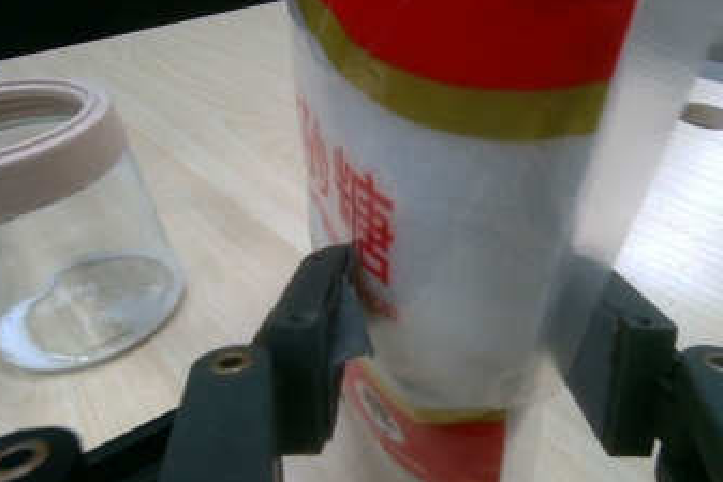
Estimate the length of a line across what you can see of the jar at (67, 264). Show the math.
True size ≈ 11.5 cm
Opposite edges: (67, 82), (67, 371)
Apparent size = 371 - 82 = 289 px
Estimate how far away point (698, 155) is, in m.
0.32
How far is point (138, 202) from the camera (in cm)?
18.5
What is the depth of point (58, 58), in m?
0.48
